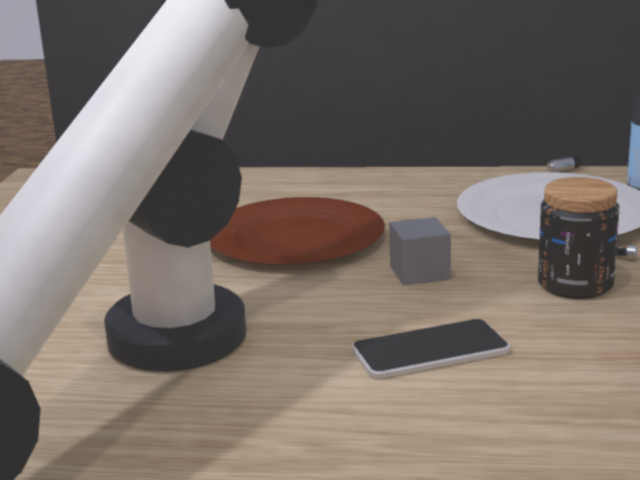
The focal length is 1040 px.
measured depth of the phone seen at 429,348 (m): 1.023
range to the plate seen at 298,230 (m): 1.339
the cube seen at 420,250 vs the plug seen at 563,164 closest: cube
